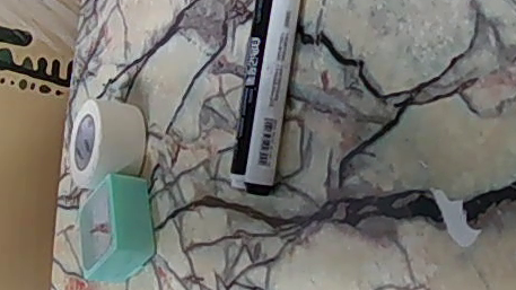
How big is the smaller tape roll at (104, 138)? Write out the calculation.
Real size ≈ 5.6 cm
Opposite edges: (105, 99), (105, 176)
Size in pixels = 176 - 99 = 77 px
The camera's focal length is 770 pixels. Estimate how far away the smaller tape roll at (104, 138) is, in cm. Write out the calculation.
Distance from the camera = focal length × real size / size in pixels = 770 × 5.6 / 77 = 56.0 cm
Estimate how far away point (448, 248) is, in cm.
29.1
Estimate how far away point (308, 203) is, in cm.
37.1
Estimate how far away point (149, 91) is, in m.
0.545
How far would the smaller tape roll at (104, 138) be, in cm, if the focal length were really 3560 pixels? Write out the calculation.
Distance from the camera = focal length × real size / size in pixels = 3560 × 5.6 / 77 = 258.9 cm
